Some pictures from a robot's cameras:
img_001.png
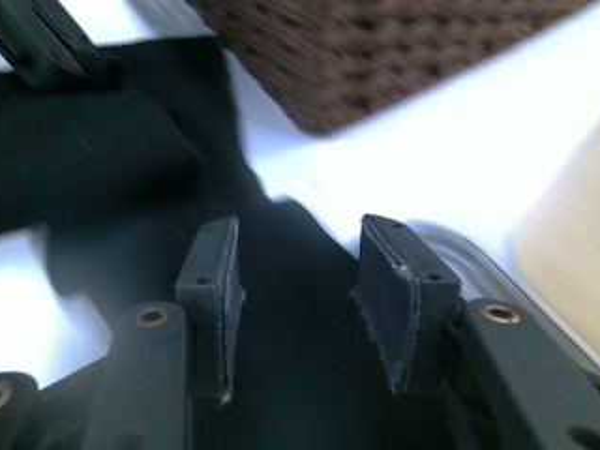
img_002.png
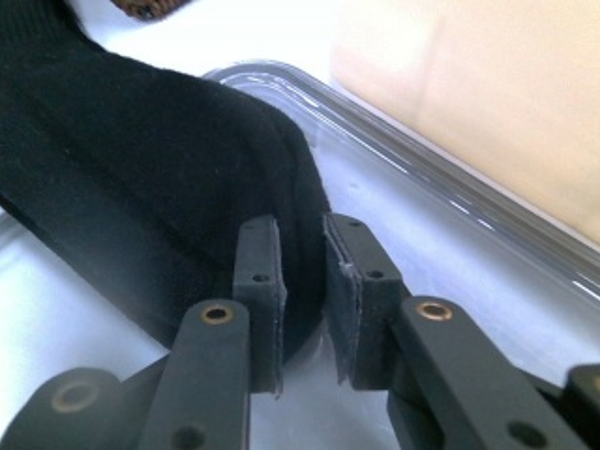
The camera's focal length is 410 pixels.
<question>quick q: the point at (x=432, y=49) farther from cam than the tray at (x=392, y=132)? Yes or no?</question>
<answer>No.</answer>
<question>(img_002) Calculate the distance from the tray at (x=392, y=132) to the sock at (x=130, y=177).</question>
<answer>Roughly 0.091 m.</answer>
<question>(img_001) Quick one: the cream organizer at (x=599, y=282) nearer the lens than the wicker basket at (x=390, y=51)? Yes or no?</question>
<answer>Yes.</answer>
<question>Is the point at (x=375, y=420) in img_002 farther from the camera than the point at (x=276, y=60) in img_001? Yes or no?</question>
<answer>No.</answer>
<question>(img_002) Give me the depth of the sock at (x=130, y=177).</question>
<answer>Roughly 0.130 m.</answer>
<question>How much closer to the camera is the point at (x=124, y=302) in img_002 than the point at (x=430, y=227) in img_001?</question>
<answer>0.063 m.</answer>
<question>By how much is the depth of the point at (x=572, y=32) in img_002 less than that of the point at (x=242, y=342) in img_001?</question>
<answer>0.028 m.</answer>
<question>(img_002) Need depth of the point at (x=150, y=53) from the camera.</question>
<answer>Roughly 0.179 m.</answer>
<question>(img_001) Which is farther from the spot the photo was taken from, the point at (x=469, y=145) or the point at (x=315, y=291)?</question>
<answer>The point at (x=469, y=145).</answer>
